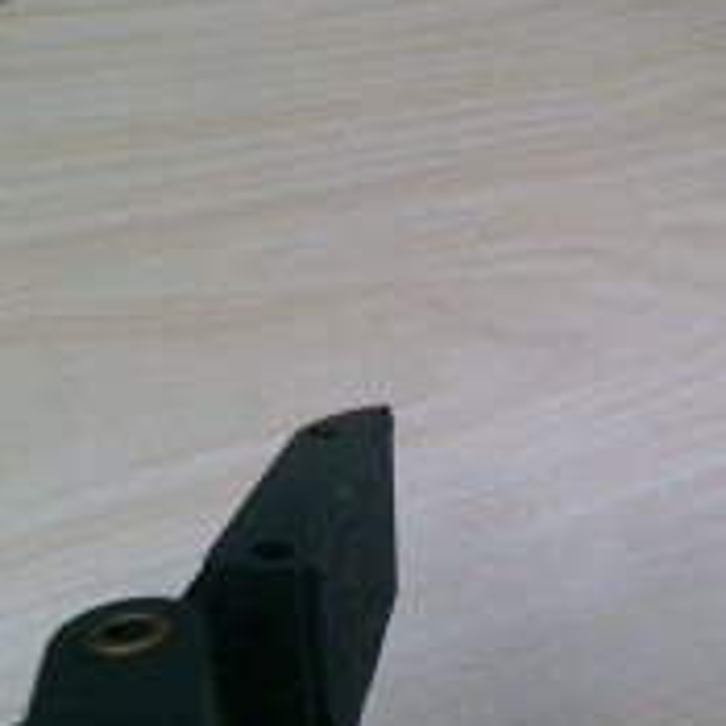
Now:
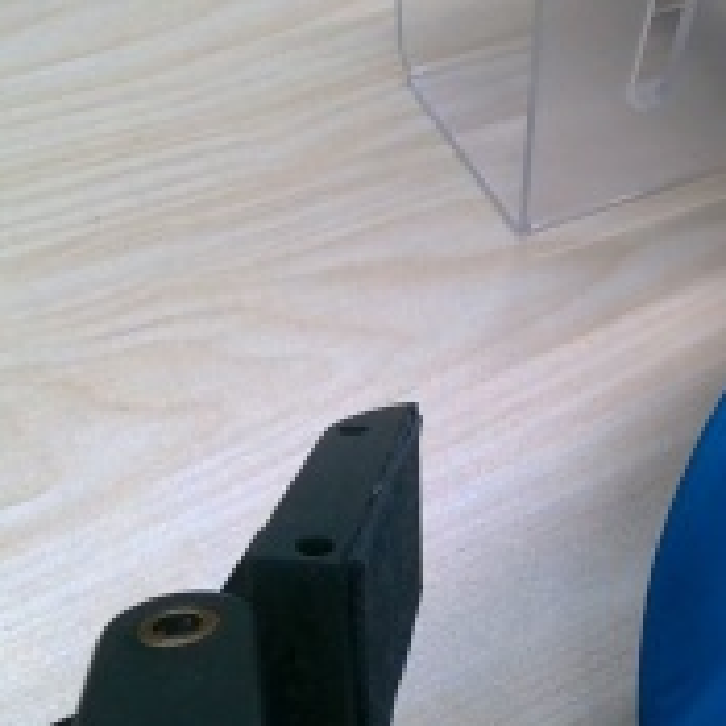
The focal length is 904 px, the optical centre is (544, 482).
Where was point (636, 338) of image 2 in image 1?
out of view
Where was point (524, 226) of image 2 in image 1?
out of view
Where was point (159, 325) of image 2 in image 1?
[520, 258]
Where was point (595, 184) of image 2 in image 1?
out of view
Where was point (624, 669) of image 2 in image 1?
out of view
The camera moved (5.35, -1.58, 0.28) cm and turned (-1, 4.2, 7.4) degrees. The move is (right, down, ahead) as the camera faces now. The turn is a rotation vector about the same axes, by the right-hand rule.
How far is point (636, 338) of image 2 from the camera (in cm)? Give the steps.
Match in image 1: out of view, so can't triangulate
Depth ≈ 19.2 cm
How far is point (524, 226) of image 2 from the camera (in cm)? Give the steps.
Match in image 1: out of view, so can't triangulate
Depth ≈ 19.9 cm
